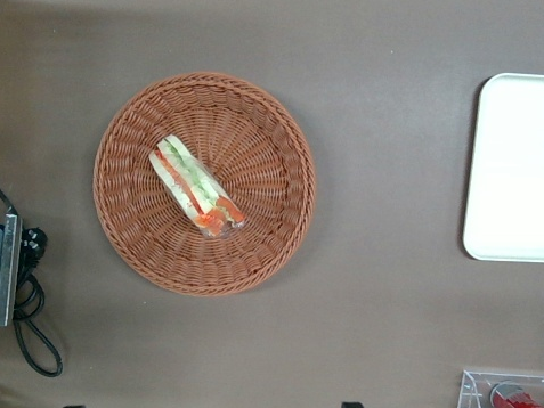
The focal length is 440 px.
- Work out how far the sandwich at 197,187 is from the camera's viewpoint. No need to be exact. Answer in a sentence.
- In camera coordinates, the sandwich at 197,187 has a depth of 57 cm.
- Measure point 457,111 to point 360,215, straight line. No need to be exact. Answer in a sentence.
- In the real scene, point 457,111 and point 360,215 are separated by 19 cm, point to point.
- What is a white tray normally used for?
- Holding or carrying things
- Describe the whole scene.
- A round woven basket holding a wrapped sandwich sits on a plain grey surface. A white tray is partly in view on the right, and a black cable and a metal piece are at the left edge. A clear container with something red in it is in the bottom right corner.
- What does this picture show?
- It shows a wrapped sandwich in a round brown wicker basket on a grey surface, with part of a white tray to the right.
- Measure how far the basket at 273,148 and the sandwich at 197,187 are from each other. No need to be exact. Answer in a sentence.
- The basket at 273,148 and the sandwich at 197,187 sit about 11 cm from each other.
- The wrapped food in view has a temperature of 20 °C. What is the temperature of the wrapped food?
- 20 °C
